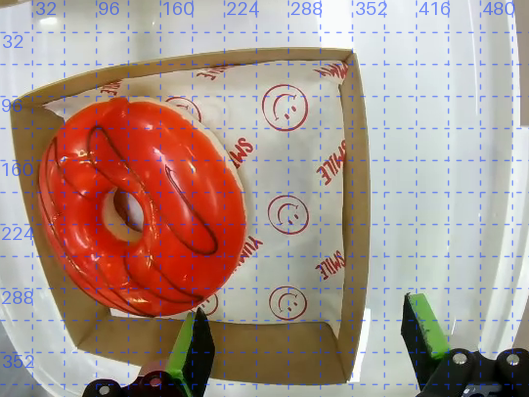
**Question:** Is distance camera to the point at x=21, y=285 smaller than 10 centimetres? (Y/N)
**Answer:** N

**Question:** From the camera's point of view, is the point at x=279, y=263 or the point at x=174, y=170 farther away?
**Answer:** the point at x=279, y=263

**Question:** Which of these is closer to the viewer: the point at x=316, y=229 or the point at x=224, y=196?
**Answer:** the point at x=224, y=196

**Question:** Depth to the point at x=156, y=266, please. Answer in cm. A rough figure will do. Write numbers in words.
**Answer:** thirteen centimetres

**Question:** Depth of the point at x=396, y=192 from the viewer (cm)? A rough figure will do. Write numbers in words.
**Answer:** fourteen centimetres

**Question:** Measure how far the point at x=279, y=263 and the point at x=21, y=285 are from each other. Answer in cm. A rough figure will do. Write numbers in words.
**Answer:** eighteen centimetres

